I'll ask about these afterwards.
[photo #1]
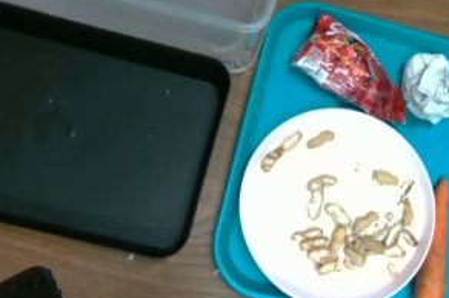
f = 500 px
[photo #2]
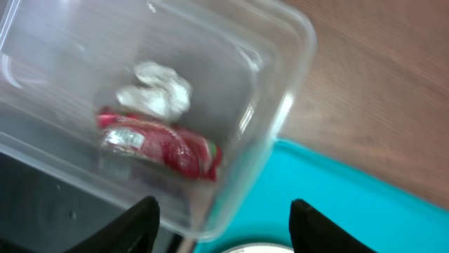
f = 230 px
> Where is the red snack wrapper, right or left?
left
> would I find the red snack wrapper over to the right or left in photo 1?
right
